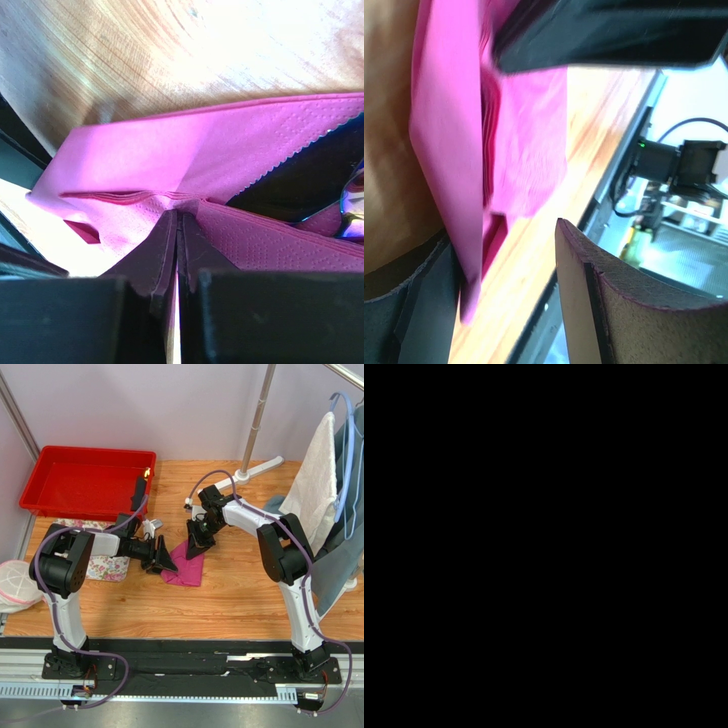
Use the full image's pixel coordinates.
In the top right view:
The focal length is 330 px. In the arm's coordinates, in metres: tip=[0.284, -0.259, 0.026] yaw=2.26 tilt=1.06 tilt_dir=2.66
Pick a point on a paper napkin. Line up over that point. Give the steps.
Paper napkin: at (449, 152)
Where the gripper would land: (487, 218)
Offset right in the image ≈ -0.029 m
Offset up in the image ≈ 0.047 m
Image right, in the arm's axes = (cos(yaw), sin(yaw)) = (cos(2.26), sin(2.26)) = (-0.636, 0.772)
Image up, in the arm's axes = (-sin(yaw), cos(yaw)) = (-0.772, -0.636)
Move = offset right × image right + offset up × image up = -0.029 × (-0.636, 0.772) + 0.047 × (-0.772, -0.636) = (-0.018, -0.052) m
Goal = tip + move = (0.284, -0.259) + (-0.018, -0.052) = (0.266, -0.311) m
Distance to move = √((-0.018)² + (-0.052)²) = 0.055 m
Already lined up (within 0.02 m)? 0.055 ≥ 0.02, so no
